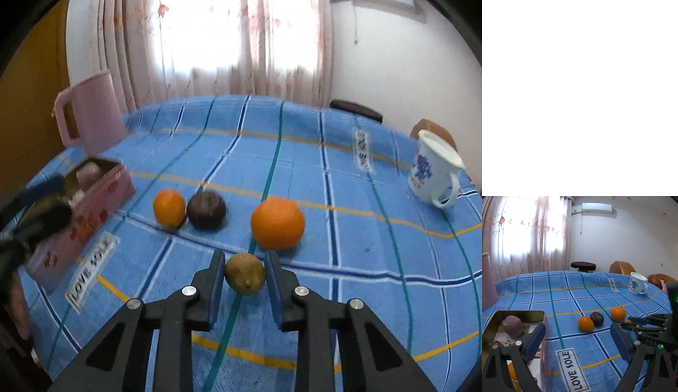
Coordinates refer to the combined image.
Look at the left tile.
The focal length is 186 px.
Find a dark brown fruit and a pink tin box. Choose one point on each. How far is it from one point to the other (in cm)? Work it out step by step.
Dark brown fruit: at (206, 210), depth ≈ 16.8 cm
Pink tin box: at (90, 208), depth ≈ 16.3 cm
Difference in the image plane ≈ 14.6 cm
Depth difference = 16.8 − 16.3 = 0.5 cm
Total distance = √(difference in the image plane² + depth difference²) = √(14.6² + 0.5²) = 14.6 cm
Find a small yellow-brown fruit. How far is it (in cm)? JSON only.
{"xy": [245, 274], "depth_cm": 10.8}
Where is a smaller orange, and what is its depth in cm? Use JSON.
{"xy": [168, 207], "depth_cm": 16.6}
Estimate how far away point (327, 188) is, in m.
0.214
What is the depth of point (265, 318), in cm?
11.4
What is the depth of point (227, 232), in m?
0.174
